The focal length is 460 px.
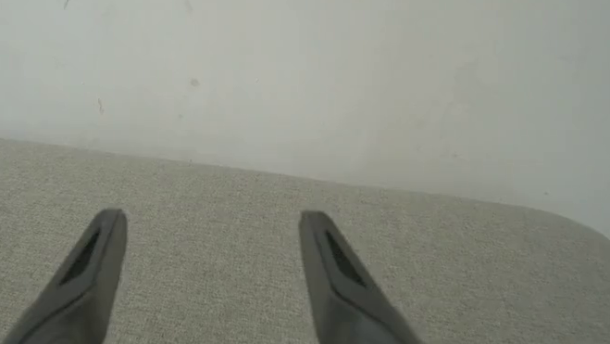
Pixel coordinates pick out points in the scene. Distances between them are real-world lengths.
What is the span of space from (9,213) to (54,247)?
62 millimetres

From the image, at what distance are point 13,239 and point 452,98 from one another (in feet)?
1.54

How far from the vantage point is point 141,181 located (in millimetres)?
408

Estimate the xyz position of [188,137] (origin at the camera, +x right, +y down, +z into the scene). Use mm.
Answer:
(-154, -45, 587)

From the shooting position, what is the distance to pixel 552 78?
1.772 feet

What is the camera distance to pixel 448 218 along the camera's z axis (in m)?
0.44

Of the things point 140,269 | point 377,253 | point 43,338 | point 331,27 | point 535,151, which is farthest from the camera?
point 535,151

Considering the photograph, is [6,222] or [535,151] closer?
[6,222]

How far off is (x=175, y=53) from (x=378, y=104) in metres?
0.25

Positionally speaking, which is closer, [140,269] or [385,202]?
[140,269]

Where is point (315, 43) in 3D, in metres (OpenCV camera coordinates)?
(0.009, -0.143, 0.519)

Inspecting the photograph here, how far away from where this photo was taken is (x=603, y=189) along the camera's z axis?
24.09 inches

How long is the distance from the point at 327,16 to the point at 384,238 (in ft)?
0.82

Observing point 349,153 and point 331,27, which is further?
point 349,153

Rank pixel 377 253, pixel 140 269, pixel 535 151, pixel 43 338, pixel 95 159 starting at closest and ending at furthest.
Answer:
pixel 43 338 < pixel 140 269 < pixel 377 253 < pixel 95 159 < pixel 535 151

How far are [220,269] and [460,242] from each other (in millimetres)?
207

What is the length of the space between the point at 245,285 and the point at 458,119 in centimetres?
35.8

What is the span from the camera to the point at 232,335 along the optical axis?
277 mm

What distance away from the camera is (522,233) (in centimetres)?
44.7

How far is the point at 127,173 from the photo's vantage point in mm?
418

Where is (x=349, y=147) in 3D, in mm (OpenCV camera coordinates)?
(52, -29, 589)

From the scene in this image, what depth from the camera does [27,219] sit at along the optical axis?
329 millimetres

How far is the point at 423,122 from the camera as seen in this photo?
570 mm
